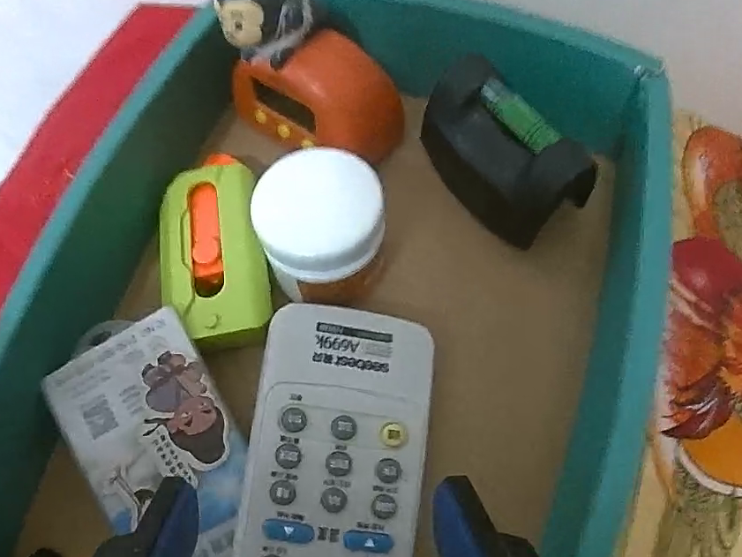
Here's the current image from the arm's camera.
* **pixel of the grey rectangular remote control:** 328,507
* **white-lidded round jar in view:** Yes.
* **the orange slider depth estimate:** 8 inches.
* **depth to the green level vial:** 7 inches.
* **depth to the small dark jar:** Not in this picture.
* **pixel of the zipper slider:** No zipper slider in view.
